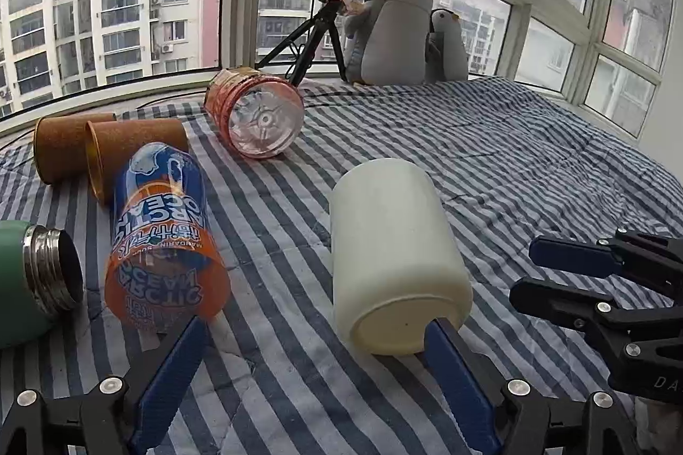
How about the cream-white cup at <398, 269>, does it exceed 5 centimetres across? yes
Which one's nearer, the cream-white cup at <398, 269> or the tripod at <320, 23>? the cream-white cup
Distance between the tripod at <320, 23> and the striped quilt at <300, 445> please 22.5 inches
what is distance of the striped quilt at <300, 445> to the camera 5.1 inches
